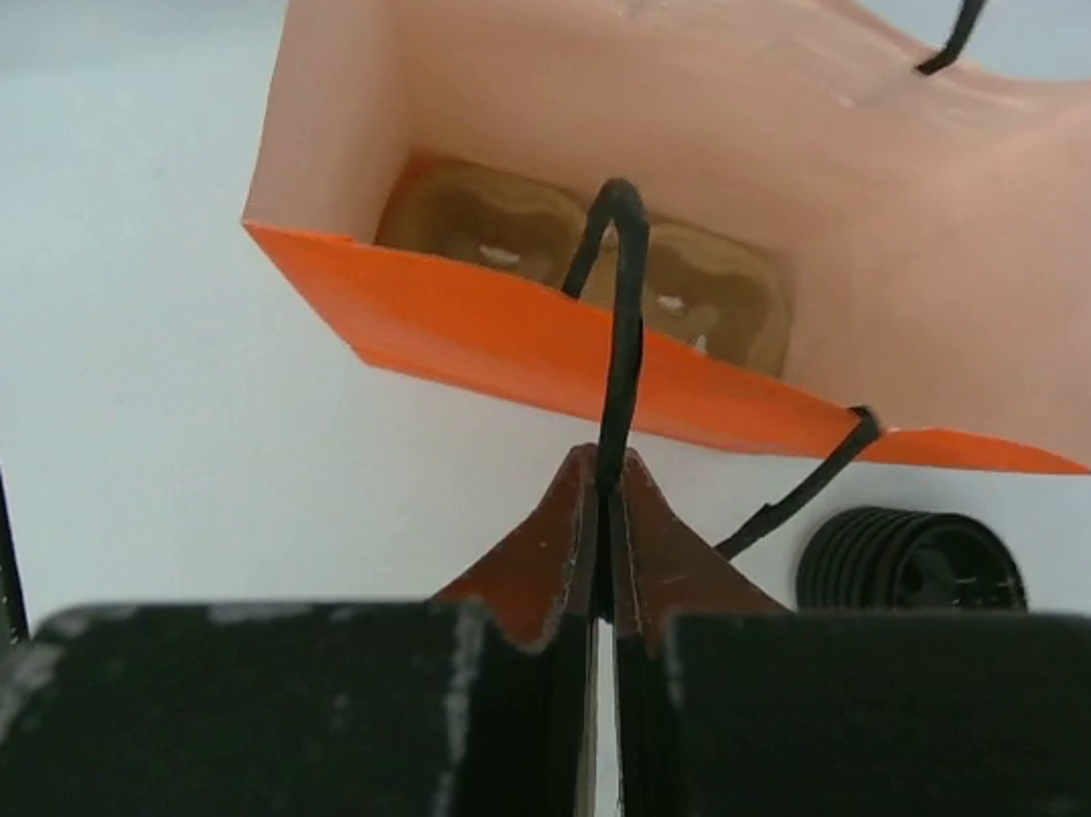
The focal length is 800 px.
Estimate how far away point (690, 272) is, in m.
0.399
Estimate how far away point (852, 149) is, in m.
0.298
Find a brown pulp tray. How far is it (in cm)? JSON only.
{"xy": [461, 228], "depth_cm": 38.7}
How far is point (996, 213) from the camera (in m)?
0.270
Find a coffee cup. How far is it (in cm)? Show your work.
Pixel: (907, 560)
Opposite edges: (799, 557), (1012, 557)
Size in the image = 1012 − 799 = 213 px
Actual size ≈ 10.7 cm
Distance from the camera = focal length × actual size / size in the image = 800 × 10.7 / 213 = 40.2 cm
